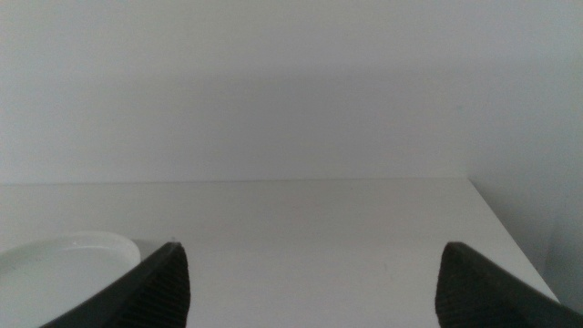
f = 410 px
Quick one: depth of the spot at (212, 179)?
approximately 0.666 m
Quick one: depth of the dish at (64, 267)?
approximately 0.448 m
Quick one: depth of the spot at (473, 202)?
approximately 0.577 m
Quick one: depth of the spot at (363, 276)?
approximately 0.434 m
Quick one: depth of the spot at (271, 69)?
approximately 0.599 m
Quick one: depth of the spot at (48, 117)?
approximately 0.637 m
What distance separates the spot at (424, 139) from the camera?
approximately 0.632 m
Tell me the distance from the viewpoint to the spot at (477, 305).
approximately 0.096 m
